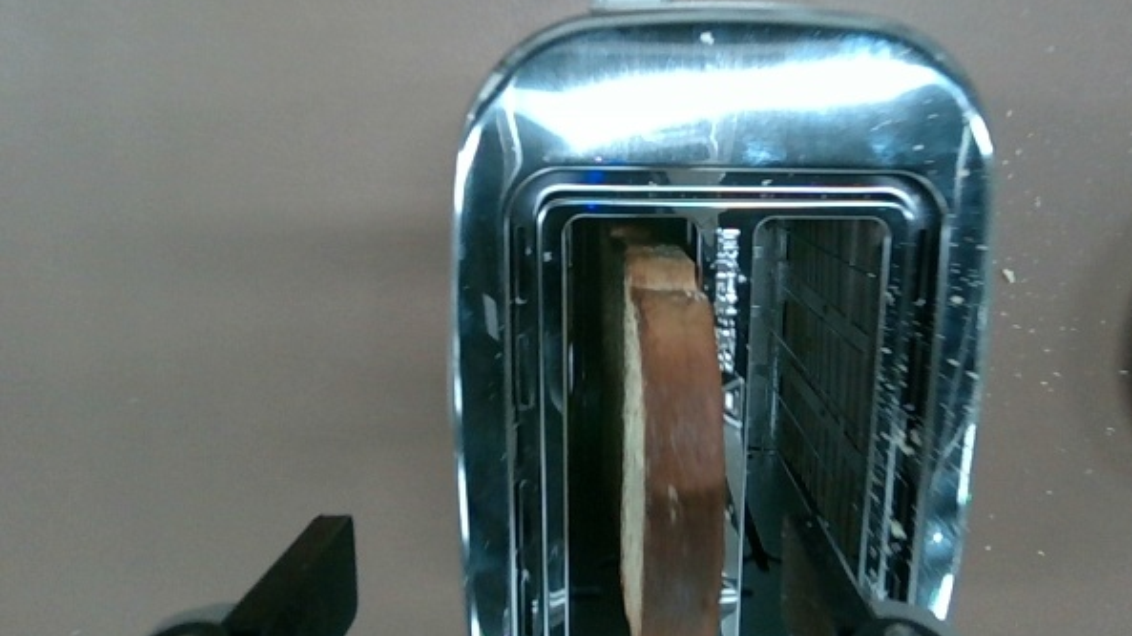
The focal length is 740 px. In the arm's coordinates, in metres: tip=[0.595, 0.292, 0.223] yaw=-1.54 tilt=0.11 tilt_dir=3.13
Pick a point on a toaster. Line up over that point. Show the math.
Toaster: at (783, 159)
Going straight down, the gripper lands at: (583, 423)
Gap right in the image ~ 0.056 m
Gap up in the image ~ 0.077 m
Image right, in the arm's axes = (cos(yaw), sin(yaw)) = (cos(-1.54), sin(-1.54)) = (0.031, -1.000)
Image up, in the arm's axes = (-sin(yaw), cos(yaw)) = (1.000, 0.031)
Move = gap right * image right + gap up * image up = 0.056 * (0.031, -1.000) + 0.077 * (1.000, 0.031) = (0.079, -0.054) m
Target = tip + move = (0.595, 0.292) + (0.079, -0.054) = (0.674, 0.238) m
Distance to move = sqrt(0.079**2 + (-0.054)**2) = 0.096 m
Lined up before the move (within 0.02 m)? 0.096 >= 0.02, so no
